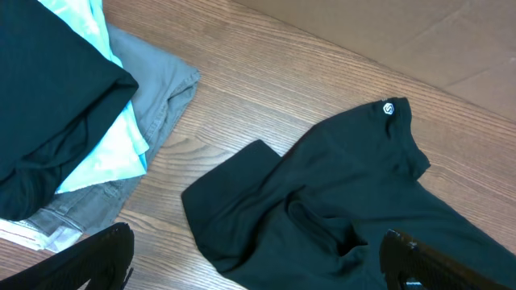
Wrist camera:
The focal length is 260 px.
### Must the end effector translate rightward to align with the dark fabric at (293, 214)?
yes

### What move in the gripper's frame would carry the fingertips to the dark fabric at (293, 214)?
right by 5.0 cm, down by 19.2 cm and forward by 23.4 cm

